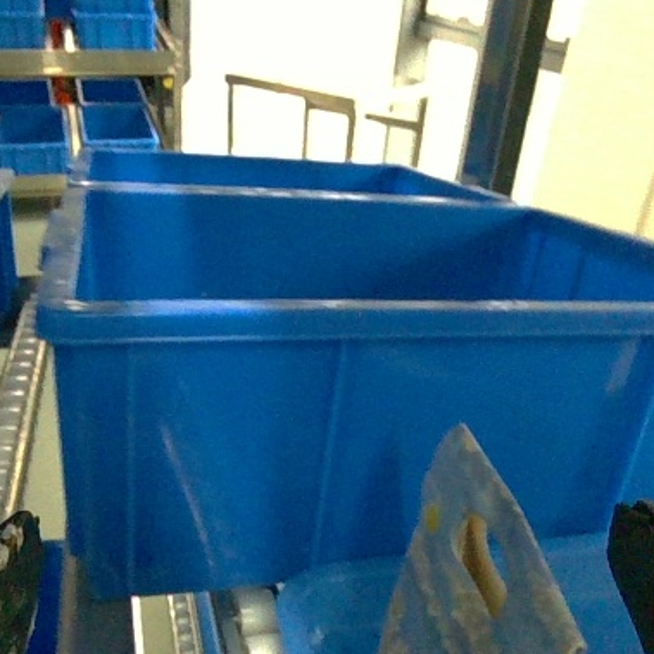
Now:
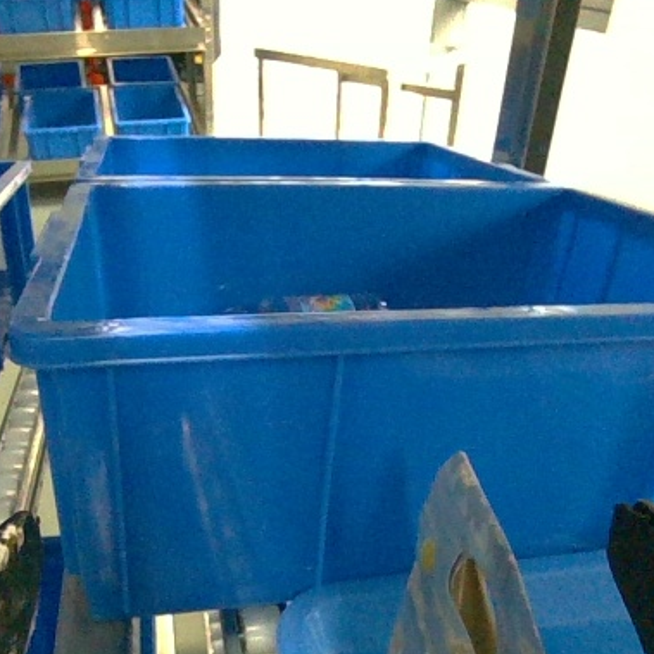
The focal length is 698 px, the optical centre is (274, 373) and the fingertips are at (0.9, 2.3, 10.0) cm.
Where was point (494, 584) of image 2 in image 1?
[500, 534]
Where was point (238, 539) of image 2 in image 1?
[240, 521]
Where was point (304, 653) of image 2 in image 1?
[302, 628]
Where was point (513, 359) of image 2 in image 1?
[497, 349]
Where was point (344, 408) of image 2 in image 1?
[344, 391]
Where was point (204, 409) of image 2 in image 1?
[215, 390]
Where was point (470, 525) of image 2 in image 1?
[474, 484]
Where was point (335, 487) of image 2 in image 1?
[334, 470]
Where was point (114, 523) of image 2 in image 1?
[125, 502]
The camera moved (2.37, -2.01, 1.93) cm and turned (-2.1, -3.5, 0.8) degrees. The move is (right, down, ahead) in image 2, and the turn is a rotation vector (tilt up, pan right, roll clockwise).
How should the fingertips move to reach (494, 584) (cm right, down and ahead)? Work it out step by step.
Match in image 1: (500, 534)
Lens distortion: small
Without the rotation = (500, 534) rotated by (2.1, 3.5, -0.8) degrees = (548, 507)
Disparity in y = 507 - 584 = -77 px
Pixels from centre = 507 - 373 = 134 px
Depth = (focal length × move down - pixels from centre × move ahead) / disparity = (698 × (-2.01) - 134 × 1.93) / (-77) = (-1402.98 - 258.62) / (-77) = -1661.6 / (-77) = 21.6 cm
Right of the camera = (x - centre x) × depth / focal length = (494 - 274) × 21.6 / 698 = 6.8 cm
Down from the camera = (y - centre y) × depth / focal length = (584 - 373) × 21.6 / 698 = 6.5 cm
From the fingertips = (right, down, depth) - fingertips = (6.8, 6.5, 21.6) - (0.9, 2.3, 10.0) = (5.9, 4.2, 11.6) cm
If I closed now, would that point be between the fingertips? no
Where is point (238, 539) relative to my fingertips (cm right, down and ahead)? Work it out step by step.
Match in image 1: (240, 521)
Lens distortion: small
Without the rotation = (240, 521) rotated by (2.1, 3.5, -0.8) degrees = (285, 494)
Disparity in x = 285 - 238 = 47 px
Pixels from centre = 285 - 274 = 11 px
Depth = (focal length × move right - pixels from centre × move ahead) / disparity = (698 × 2.37 - 11 × 1.93) / 47 = (1654.26 - 21.23) / 47 = 1633.03 / 47 = 34.7 cm
Right of the camera = (x - centre x) × depth / focal length = (238 - 274) × 34.7 / 698 = -1.8 cm
Down from the camera = (y - centre y) × depth / focal length = (539 - 373) × 34.7 / 698 = 8.3 cm
From the fingertips = (right, down, depth) - fingertips = (-1.8, 8.3, 34.7) - (0.9, 2.3, 10.0) = (-2.7, 6.0, 24.7) cm
If I closed now, would that point be between the fingertips? no
